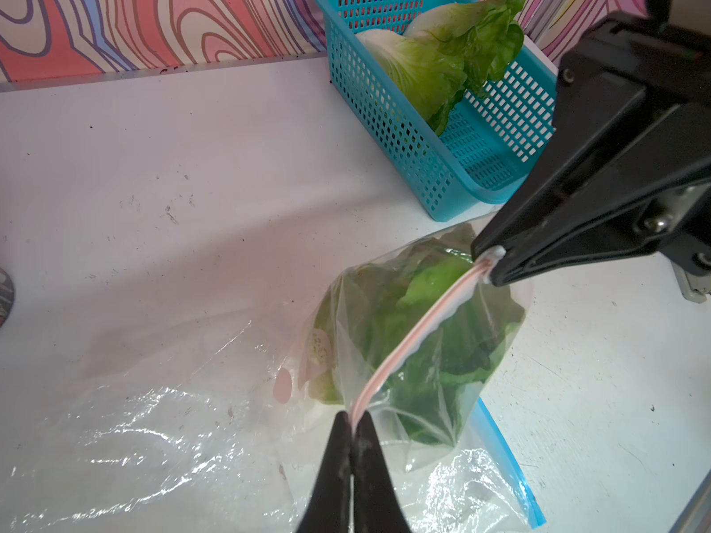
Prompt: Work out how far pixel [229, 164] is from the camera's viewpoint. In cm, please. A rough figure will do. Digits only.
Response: 36

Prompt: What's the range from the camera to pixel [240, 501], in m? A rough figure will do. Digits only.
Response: 0.24

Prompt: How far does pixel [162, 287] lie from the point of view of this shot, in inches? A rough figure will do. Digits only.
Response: 11

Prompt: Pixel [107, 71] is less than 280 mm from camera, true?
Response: Nope.

